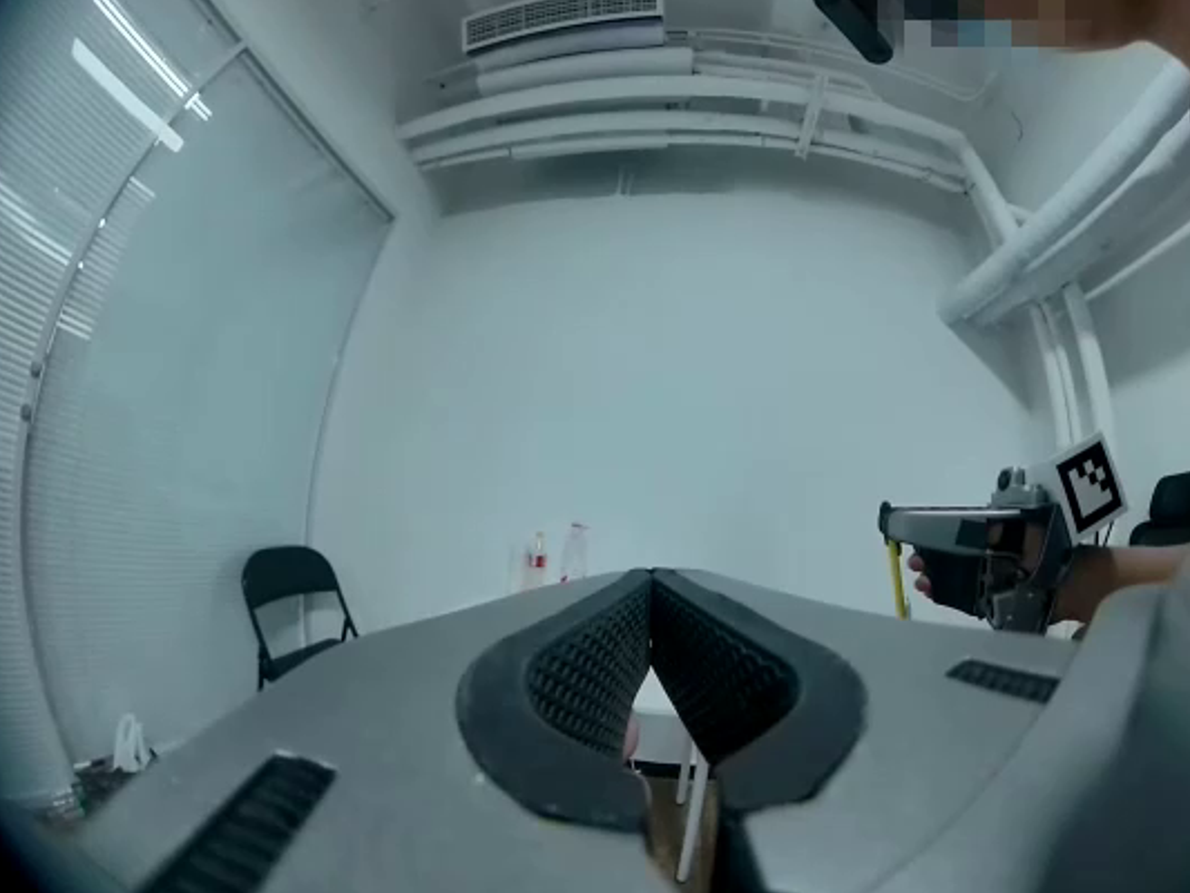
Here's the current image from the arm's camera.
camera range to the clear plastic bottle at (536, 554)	115.6 centimetres.
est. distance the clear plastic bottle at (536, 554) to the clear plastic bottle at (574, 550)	14.4 centimetres.
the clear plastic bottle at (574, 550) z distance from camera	117.1 centimetres.
